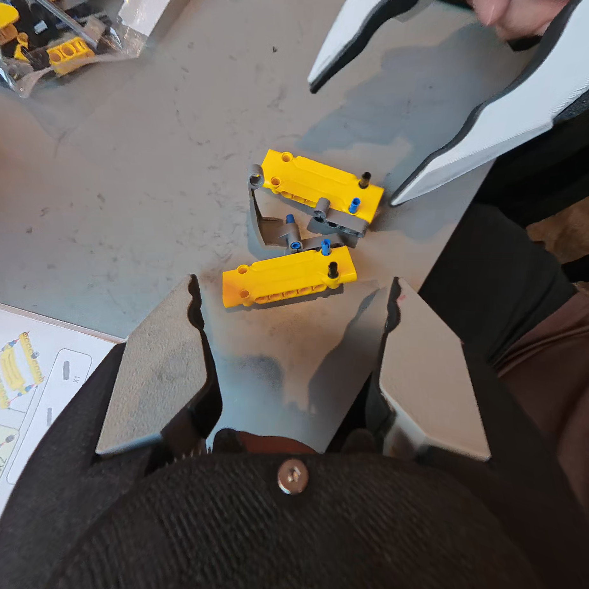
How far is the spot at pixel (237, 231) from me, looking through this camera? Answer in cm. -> Roughly 15.7 centimetres.
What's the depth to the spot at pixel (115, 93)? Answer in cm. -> Roughly 15.9 centimetres.
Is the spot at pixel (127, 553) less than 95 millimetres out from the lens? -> Yes.
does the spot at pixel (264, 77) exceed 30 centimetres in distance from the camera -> No.
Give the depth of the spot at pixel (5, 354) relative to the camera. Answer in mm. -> Roughly 139 millimetres.
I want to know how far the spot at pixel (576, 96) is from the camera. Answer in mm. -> Roughly 93 millimetres.
